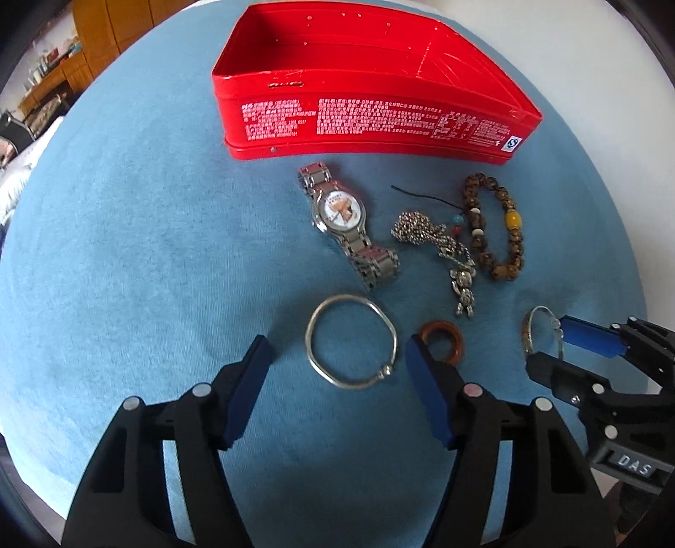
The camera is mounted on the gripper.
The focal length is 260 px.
Depth to the blue cloth at 125,252, please.
12.3 cm
What's the distance from my viewpoint to the open red tin at 371,123?
14.3 cm
How far from the open red tin at 371,123 is the blue cloth at 125,252?
17.7 cm
Could you estimate how far the silver watch at 341,219 is from the camera?
14.0 cm
Looking at this photo, what's the depth of the bear pendant at 442,248?
14.6 cm
Would you say the spot at 249,481 sits under 20 cm away from the camera?
Yes
Give me the depth of the spot at 232,231.
13.7 cm
